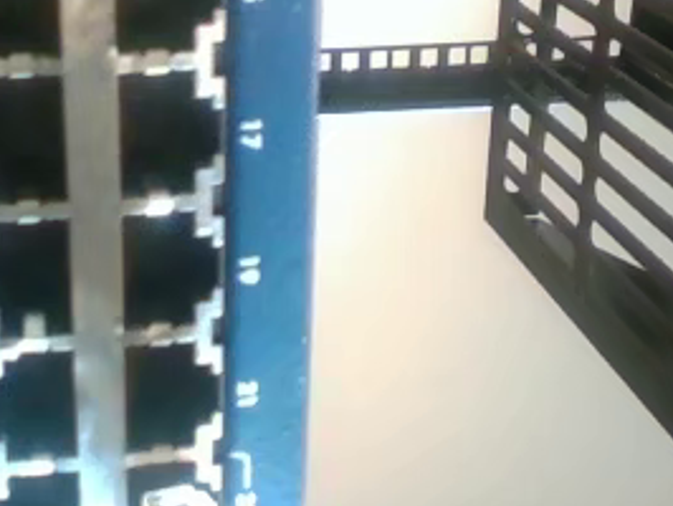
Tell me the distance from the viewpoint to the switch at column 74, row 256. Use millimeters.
It's about 150 mm away.

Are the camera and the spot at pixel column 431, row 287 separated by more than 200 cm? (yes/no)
yes

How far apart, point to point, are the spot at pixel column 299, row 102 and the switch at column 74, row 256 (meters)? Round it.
Around 0.03 m, point to point.

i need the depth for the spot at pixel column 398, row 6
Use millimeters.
It's 2965 mm away.

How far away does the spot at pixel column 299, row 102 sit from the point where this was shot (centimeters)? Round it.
About 15 cm from the camera.

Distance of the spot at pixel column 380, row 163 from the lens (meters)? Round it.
Roughly 3.91 m from the viewpoint.

